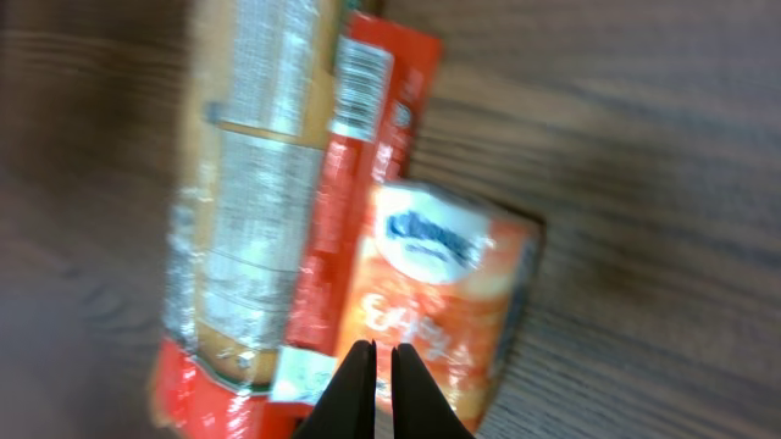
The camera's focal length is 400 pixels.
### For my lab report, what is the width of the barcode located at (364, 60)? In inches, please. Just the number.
0.6

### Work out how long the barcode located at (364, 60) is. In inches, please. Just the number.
1.3

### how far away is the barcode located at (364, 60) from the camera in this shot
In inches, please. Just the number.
5.4

